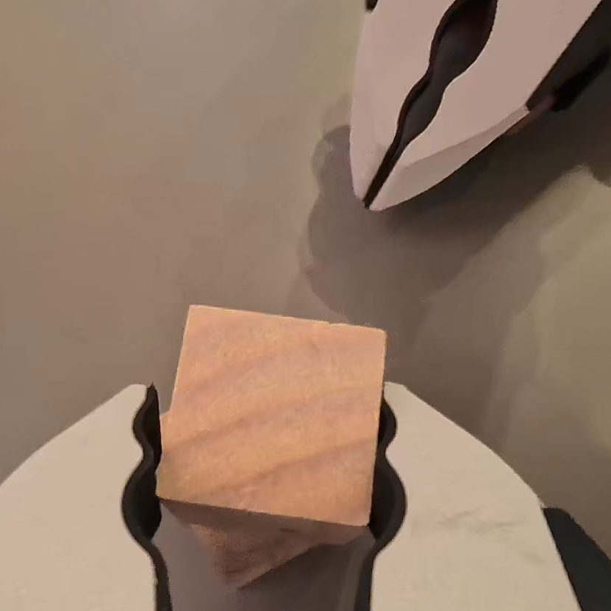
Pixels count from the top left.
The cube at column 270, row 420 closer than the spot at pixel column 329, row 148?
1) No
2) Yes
2)
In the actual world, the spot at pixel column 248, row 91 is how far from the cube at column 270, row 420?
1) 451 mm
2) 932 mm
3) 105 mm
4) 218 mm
4)
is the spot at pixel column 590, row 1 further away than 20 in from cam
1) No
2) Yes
1)
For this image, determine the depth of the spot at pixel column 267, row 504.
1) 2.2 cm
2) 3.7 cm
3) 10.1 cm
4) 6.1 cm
3)
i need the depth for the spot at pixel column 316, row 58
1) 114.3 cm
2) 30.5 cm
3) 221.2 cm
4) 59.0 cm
2)
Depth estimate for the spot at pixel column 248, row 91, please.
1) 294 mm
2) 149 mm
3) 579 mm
1)
